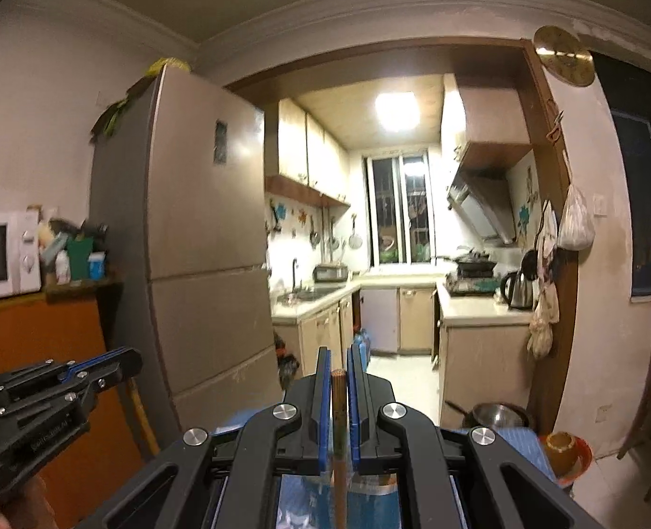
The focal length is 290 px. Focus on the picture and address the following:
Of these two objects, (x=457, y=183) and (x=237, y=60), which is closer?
(x=237, y=60)

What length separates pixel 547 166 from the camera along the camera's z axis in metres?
0.992

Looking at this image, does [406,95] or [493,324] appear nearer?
[493,324]

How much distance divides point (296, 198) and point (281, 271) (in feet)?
2.381

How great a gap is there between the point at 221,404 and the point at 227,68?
177.3cm

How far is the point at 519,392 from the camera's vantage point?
1224mm

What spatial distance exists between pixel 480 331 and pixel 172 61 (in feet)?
5.765

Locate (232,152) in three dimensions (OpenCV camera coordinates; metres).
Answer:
(-0.353, -0.423, 1.011)

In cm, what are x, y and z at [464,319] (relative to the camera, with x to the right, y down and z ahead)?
(68.4, 26.9, 131.2)

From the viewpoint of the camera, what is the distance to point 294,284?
2.674 metres

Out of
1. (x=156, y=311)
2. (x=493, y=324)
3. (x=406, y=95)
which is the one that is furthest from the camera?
(x=406, y=95)

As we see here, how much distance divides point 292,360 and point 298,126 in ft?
5.540

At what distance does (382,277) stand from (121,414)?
273.7 centimetres

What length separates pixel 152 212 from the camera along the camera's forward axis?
0.713 meters

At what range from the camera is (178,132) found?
30.50 inches

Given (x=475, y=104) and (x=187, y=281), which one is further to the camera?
(x=475, y=104)

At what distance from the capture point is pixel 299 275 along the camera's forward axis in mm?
2841

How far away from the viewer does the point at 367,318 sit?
2977 millimetres

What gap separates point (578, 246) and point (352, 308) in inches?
82.89

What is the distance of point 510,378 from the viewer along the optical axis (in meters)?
1.236

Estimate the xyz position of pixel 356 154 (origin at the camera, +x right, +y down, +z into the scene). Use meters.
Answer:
(0.369, -1.348, 3.381)

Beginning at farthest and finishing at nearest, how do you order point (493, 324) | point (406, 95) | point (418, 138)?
point (418, 138) → point (406, 95) → point (493, 324)

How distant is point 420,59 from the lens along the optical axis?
1.139m
